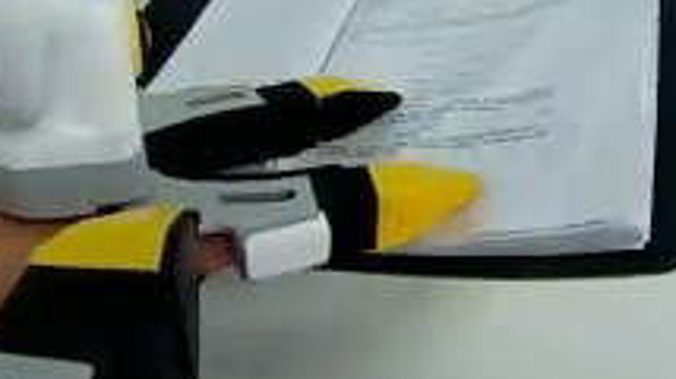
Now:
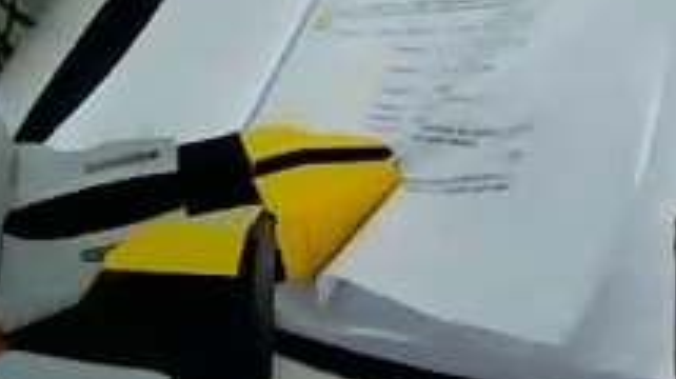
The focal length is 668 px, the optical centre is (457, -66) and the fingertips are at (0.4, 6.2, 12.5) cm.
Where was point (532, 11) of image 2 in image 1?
[530, 25]
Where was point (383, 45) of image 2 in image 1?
[409, 51]
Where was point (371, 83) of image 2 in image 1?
[402, 76]
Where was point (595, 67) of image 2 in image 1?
[580, 69]
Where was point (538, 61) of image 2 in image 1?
[536, 61]
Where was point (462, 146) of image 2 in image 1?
[480, 116]
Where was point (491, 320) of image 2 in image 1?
[505, 240]
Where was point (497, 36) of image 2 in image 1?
[503, 41]
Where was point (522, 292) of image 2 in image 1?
[531, 226]
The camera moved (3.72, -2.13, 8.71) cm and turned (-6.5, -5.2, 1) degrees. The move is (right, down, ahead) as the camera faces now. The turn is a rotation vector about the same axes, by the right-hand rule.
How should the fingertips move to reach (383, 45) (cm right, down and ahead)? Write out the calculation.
Match in image 1: (409, 51)
Lens distortion: small
With the camera's turn undone = (409, 51) rotated by (6.5, 5.2, -1) degrees = (471, -26)
Parallax in x = 471 − 383 = 88 px
Pixels from centre = 471 − 457 = 14 px
Depth = (focal length × move right − pixels from centre × move ahead) / parallax = (668 × 3.72 − 14 × 8.71) / 88 = (2484.96 − 121.94) / 88 = 2363.02 / 88 = 26.9 cm
Right of the camera = (x − centre x) × depth / focal length = (383 − 457) × 26.9 / 668 = -3.0 cm
Down from the camera = (y − centre y) × depth / focal length = (45 − (-66)) × 26.9 / 668 = 4.5 cm
Offset = (right, down, depth) − fingertips = (-3.0, 4.5, 26.9) − (0.4, 6.2, 12.5) = (-3.4, -1.7, 14.4) cm
Between the fingers? no
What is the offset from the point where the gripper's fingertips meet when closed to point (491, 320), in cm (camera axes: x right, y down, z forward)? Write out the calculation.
Match in image 1: (505, 240)
Lens distortion: too large to triangulate
Estimated depth ≈ 14.6 cm
Right of the camera ≈ 0.8 cm
Down from the camera ≈ 9.6 cm
Offset = (right, down, depth) − fingertips = (0.8, 9.6, 14.6) − (0.4, 6.2, 12.5) = (0.4, 3.4, 2.1) cm
Between the fingers? no
